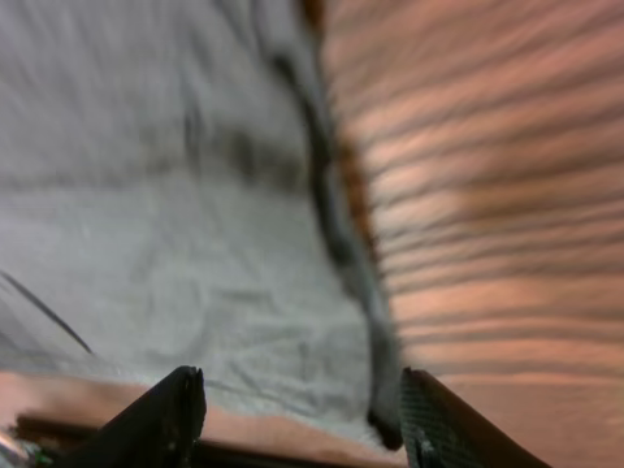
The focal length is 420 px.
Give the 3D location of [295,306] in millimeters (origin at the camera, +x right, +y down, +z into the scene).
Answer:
(-6, 25, 147)

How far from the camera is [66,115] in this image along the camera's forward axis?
0.410 ft

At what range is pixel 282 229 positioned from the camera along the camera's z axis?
0.125 metres

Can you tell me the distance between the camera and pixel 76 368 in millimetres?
292

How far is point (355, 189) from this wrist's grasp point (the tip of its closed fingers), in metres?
0.050

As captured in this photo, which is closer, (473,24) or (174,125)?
(473,24)

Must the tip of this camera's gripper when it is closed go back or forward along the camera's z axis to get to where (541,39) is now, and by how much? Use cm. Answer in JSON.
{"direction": "back", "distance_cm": 2.2}

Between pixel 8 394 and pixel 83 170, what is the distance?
0.467 metres

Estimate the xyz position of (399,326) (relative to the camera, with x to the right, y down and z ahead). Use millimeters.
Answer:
(28, 30, 137)

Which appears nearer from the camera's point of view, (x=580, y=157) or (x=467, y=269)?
(x=580, y=157)

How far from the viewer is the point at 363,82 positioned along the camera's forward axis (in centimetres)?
8.8

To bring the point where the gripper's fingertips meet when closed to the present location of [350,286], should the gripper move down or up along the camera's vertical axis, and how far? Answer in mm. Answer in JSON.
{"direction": "up", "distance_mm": 18}

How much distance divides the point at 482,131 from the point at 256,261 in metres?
0.080

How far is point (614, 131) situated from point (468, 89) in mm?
27

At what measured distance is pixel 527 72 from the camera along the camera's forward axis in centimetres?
7.7

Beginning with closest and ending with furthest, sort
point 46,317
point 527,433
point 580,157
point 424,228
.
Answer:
1. point 580,157
2. point 424,228
3. point 527,433
4. point 46,317

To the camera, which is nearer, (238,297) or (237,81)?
(237,81)

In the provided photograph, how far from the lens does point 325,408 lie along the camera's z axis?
186mm

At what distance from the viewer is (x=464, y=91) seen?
0.273ft

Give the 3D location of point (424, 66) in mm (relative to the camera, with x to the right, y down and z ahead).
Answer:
(22, -33, 82)

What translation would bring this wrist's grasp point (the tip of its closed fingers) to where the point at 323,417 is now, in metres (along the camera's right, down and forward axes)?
(0.008, 0.049, 0.097)

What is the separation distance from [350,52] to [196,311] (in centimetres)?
12.6

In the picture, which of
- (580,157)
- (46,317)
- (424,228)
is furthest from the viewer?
(46,317)

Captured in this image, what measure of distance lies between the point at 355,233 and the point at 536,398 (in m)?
0.083

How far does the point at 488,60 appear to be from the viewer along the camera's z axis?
7.8 centimetres

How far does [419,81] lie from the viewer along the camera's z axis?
85 millimetres

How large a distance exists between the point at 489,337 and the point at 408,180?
59mm
